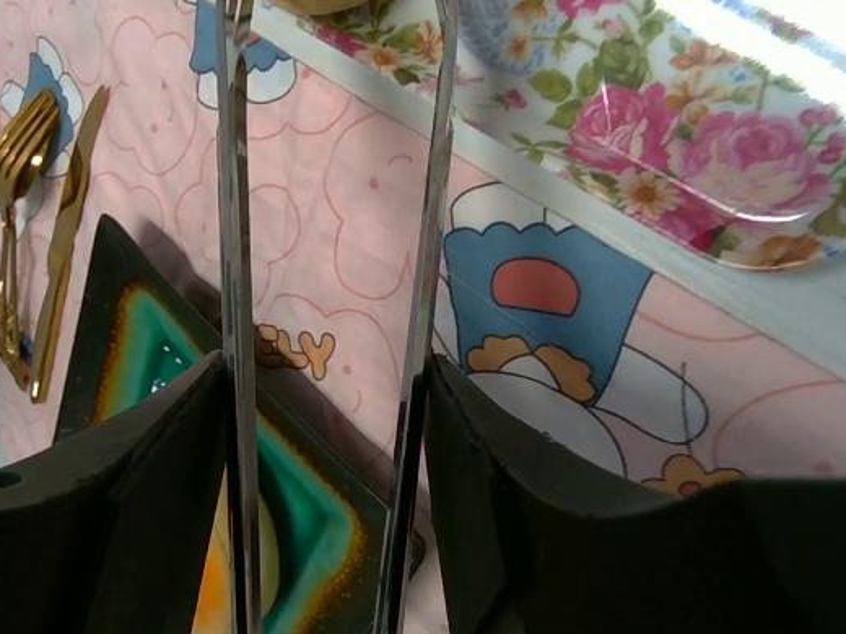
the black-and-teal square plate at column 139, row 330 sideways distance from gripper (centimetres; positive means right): -9.9
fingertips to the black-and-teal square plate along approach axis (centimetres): 9.8
